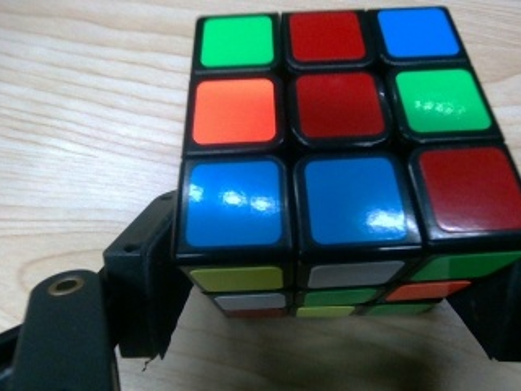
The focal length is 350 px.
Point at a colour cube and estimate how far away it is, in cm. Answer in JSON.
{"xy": [354, 207], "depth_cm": 5.3}
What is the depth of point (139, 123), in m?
0.136
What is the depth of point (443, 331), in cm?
9.9
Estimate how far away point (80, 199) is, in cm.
12.1
